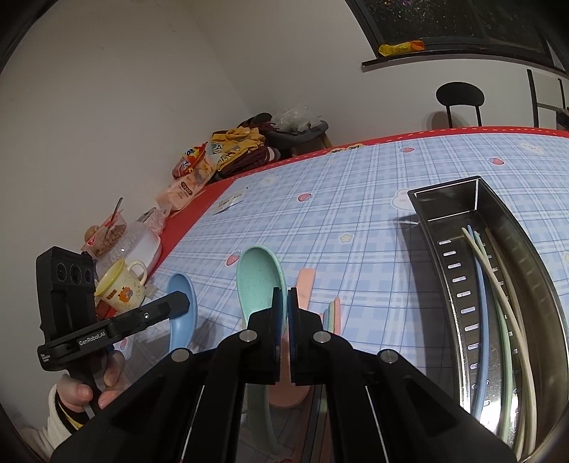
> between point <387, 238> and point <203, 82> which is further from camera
point <203, 82>
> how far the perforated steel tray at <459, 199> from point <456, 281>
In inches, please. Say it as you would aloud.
four inches
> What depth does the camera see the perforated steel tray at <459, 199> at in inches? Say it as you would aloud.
seven inches
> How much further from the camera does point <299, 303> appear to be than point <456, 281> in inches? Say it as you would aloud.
three inches
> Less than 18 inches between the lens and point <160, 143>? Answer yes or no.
no
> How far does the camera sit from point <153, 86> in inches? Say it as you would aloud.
twenty-eight inches
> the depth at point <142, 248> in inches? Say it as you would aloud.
seventeen inches
